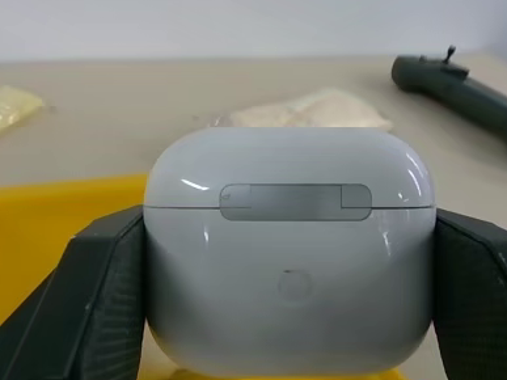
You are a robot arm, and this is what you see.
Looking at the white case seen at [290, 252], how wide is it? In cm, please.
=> 4.9 centimeters
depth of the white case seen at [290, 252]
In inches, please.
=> 3.4 inches
